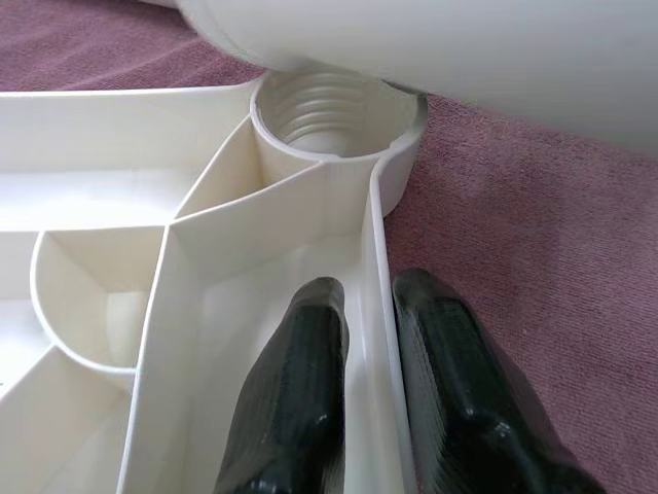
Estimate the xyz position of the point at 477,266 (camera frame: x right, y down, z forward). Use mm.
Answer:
(47, 6, 135)

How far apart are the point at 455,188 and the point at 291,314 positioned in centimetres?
9.9

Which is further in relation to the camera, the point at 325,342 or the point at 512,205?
the point at 512,205

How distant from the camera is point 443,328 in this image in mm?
67

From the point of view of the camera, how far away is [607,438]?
0.107 metres

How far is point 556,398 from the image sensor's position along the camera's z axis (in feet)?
0.372

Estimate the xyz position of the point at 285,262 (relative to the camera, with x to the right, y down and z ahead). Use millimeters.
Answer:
(-15, 5, 134)

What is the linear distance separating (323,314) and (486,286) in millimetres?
78

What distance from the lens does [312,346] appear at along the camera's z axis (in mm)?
64

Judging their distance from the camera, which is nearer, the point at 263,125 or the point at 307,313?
the point at 307,313

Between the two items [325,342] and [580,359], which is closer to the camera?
[325,342]

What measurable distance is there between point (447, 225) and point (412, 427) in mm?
82

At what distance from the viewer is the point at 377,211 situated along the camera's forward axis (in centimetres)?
10.4

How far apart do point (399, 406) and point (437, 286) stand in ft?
0.081

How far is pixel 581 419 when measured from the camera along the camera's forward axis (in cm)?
11.0

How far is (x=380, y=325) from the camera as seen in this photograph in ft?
0.279

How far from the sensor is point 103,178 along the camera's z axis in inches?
6.39

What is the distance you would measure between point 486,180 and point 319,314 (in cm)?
10.7

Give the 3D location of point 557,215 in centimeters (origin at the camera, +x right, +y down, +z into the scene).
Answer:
(7.8, -1.1, 14.5)

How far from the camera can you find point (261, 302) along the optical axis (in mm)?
136

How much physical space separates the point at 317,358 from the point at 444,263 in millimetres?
85
